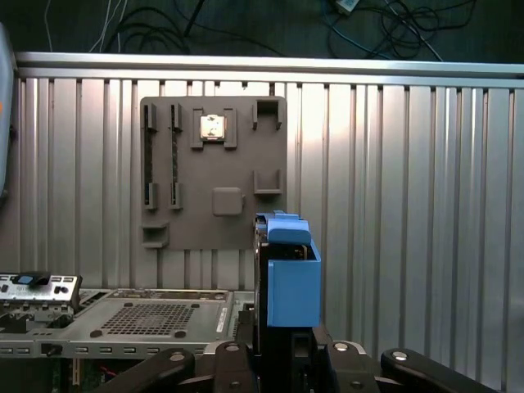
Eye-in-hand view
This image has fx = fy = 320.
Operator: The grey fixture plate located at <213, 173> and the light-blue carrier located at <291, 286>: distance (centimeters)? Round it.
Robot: 36
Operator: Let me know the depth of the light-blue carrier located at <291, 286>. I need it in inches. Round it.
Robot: 4
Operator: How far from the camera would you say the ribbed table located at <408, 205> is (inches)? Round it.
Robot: 19
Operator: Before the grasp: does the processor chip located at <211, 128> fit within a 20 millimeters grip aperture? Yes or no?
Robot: No.
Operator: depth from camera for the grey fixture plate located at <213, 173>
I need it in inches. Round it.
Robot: 18
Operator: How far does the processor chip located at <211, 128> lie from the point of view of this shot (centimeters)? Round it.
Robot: 45
